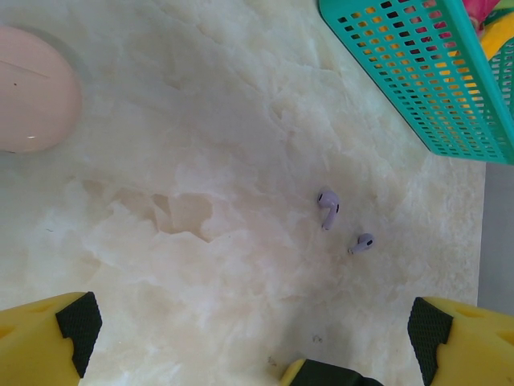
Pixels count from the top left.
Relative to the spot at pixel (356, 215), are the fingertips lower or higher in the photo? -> lower
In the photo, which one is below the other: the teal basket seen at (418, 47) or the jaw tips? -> the jaw tips
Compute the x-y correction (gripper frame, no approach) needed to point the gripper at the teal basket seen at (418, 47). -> 13.6 centimetres right; 6.8 centimetres up
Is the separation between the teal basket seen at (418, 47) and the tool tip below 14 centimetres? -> no
